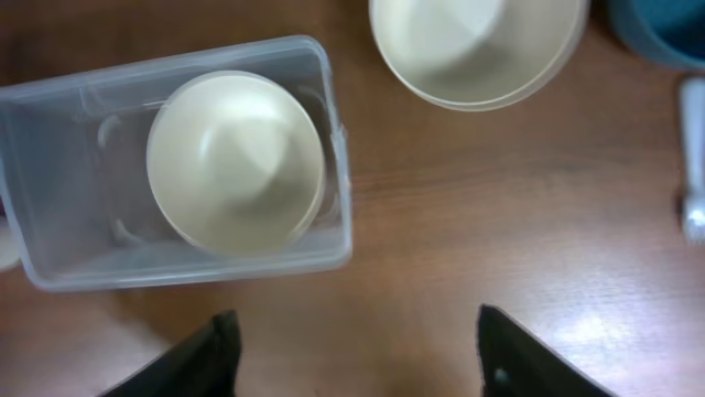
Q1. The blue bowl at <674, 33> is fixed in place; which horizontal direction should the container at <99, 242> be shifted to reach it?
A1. right

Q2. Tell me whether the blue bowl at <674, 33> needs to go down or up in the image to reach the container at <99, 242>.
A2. down

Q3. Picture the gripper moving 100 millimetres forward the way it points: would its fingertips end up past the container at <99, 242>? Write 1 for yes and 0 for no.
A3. 0

